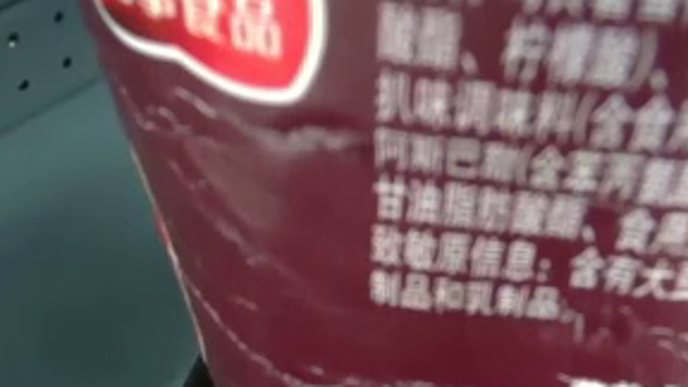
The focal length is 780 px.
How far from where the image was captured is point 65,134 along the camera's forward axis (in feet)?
1.180

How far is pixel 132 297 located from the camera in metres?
0.298

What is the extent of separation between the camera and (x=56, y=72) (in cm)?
36.4

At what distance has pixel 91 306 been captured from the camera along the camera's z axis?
0.291 meters

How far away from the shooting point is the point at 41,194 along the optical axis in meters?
0.331

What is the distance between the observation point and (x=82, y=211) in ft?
1.073
